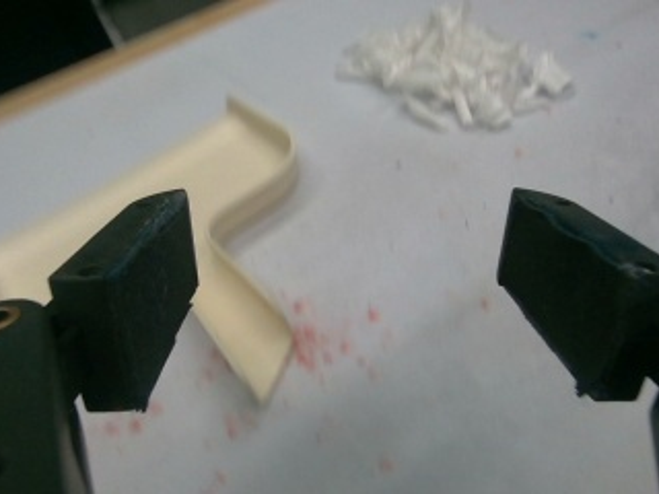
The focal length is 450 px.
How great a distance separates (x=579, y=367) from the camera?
0.253 feet

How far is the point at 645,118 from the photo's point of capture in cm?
23.8

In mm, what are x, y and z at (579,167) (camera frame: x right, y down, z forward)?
(124, -39, 221)

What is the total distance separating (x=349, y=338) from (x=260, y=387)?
39mm

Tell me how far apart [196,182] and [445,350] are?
161mm

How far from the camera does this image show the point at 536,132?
0.241m

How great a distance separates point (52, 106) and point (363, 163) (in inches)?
9.67

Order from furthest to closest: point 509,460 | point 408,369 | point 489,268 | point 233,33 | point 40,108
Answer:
point 233,33
point 40,108
point 489,268
point 408,369
point 509,460

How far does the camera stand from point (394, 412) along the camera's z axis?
0.513 feet

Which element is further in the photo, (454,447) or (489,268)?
(489,268)

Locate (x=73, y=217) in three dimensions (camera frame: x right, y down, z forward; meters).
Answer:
(-0.141, -0.016, 0.243)

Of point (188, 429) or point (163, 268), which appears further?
point (188, 429)

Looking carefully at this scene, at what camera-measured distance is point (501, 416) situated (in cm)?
15.1

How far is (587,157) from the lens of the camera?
0.225 metres

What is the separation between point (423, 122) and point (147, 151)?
0.549 ft

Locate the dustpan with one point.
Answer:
[198, 206]

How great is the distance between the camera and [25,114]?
32.3 centimetres

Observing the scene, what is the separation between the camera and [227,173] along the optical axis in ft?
0.818
